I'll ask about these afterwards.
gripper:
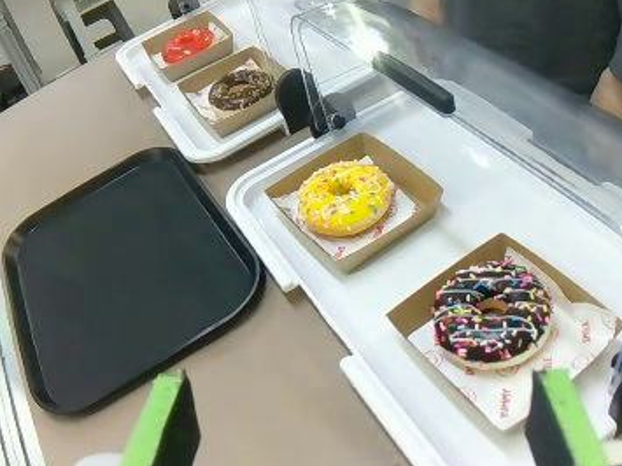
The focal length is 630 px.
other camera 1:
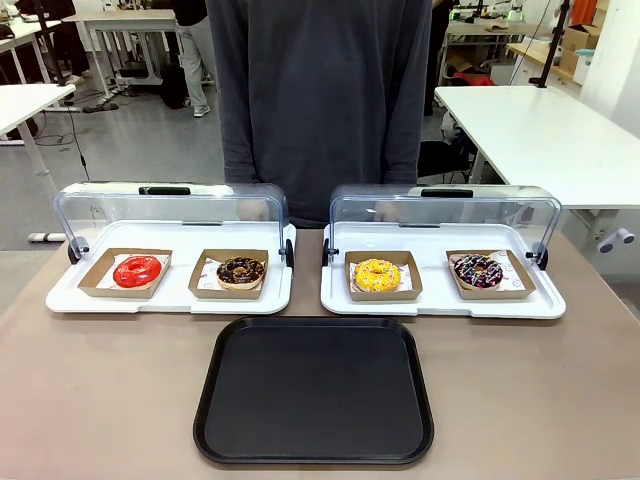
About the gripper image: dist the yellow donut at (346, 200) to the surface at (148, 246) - 23.6 cm
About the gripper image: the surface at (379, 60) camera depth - 46.2 cm
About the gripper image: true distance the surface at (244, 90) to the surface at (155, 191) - 17.9 cm
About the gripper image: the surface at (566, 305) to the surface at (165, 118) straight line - 57.1 cm
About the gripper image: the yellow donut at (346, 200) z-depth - 58.7 cm
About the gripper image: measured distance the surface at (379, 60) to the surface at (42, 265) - 47.9 cm
